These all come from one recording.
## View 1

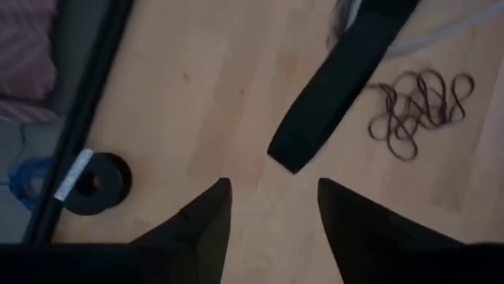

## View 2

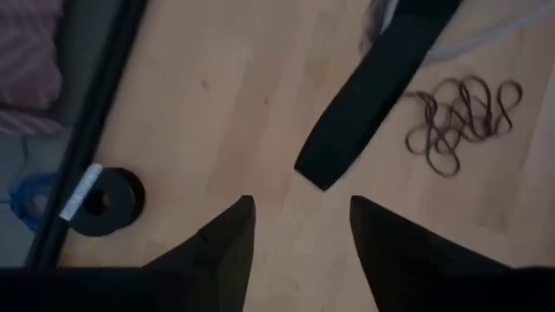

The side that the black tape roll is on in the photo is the left.
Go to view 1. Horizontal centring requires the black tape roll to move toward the right.
